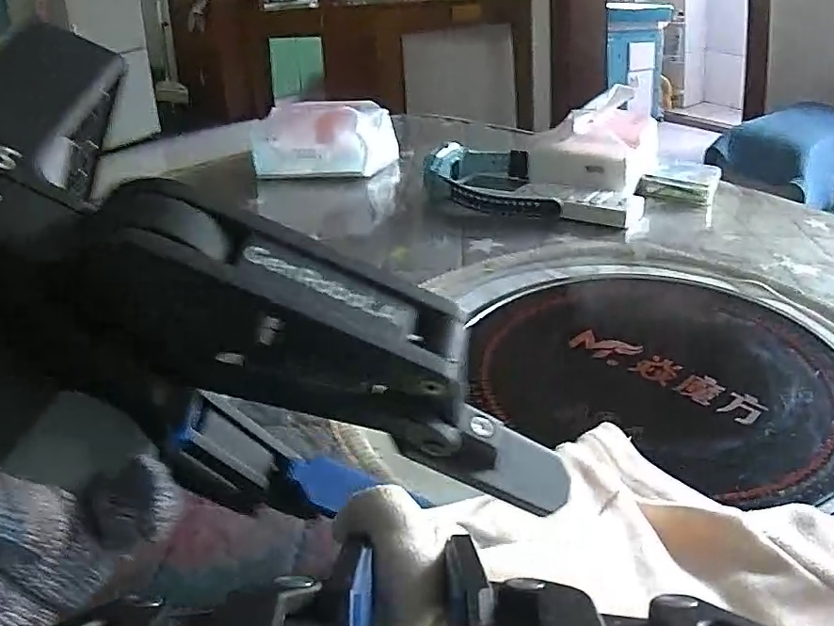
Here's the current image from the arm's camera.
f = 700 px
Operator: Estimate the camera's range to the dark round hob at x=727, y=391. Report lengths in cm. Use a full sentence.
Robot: Relative to the camera, the dark round hob at x=727, y=391 sits at a depth of 32.7 centimeters.
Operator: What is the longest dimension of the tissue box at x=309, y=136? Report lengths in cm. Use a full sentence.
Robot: End to end, the tissue box at x=309, y=136 spans about 13.9 centimeters.
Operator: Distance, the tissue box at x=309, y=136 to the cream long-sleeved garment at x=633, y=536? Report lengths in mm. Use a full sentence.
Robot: The direct distance between the tissue box at x=309, y=136 and the cream long-sleeved garment at x=633, y=536 works out to 527 millimeters.
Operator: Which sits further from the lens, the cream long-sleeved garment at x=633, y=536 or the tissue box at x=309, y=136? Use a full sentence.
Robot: Of the tissue box at x=309, y=136 and the cream long-sleeved garment at x=633, y=536, the more distant from the viewpoint is the tissue box.
